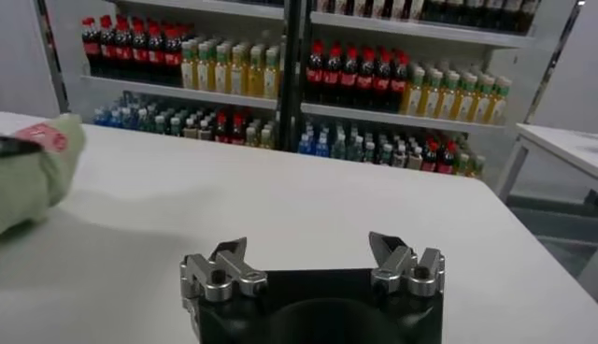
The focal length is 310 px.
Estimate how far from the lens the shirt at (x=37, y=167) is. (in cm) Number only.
32.5
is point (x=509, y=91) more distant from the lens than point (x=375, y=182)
Yes
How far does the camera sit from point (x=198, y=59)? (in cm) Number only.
134.9
